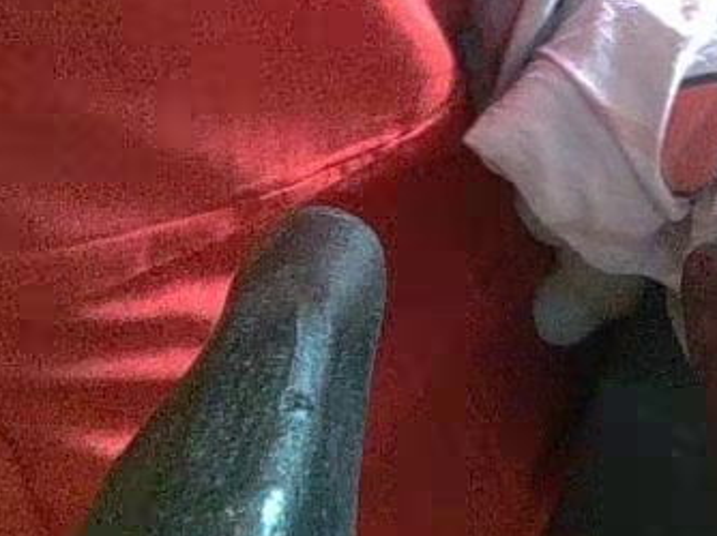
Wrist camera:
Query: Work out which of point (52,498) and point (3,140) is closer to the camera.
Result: point (3,140)
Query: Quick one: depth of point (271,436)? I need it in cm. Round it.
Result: about 6 cm
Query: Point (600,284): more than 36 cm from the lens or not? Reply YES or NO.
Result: YES
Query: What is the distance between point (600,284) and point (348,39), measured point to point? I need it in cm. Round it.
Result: about 25 cm
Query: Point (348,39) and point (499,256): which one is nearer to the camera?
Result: point (348,39)
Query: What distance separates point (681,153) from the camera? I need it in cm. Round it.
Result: about 36 cm
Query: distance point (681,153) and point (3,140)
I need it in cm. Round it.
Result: about 27 cm
